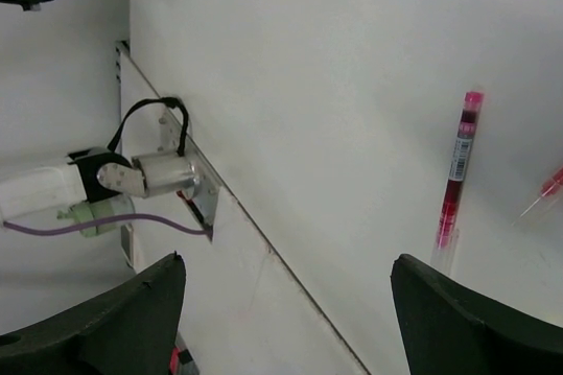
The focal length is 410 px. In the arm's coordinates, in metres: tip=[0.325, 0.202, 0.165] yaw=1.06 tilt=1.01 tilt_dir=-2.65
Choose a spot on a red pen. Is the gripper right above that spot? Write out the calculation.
Red pen: pixel (447, 233)
Where the gripper would land: (522, 171)
Gap right in the picture ~ -0.042 m
Gap up in the picture ~ -0.058 m
Picture right, in the arm's axes = (cos(yaw), sin(yaw)) = (cos(1.06), sin(1.06)) = (0.489, 0.872)
Picture up, in the arm's axes = (-sin(yaw), cos(yaw)) = (-0.872, 0.489)
Move = gap right * picture right + gap up * picture up = -0.042 * (0.489, 0.872) + (-0.058) * (-0.872, 0.489) = (0.030, -0.065) m
Goal = tip + move = (0.325, 0.202) + (0.030, -0.065) = (0.355, 0.137) m
Length of the move = sqrt(0.030**2 + (-0.065)**2) = 0.072 m
Lined up (within 0.02 m)? 0.072 >= 0.02, so no
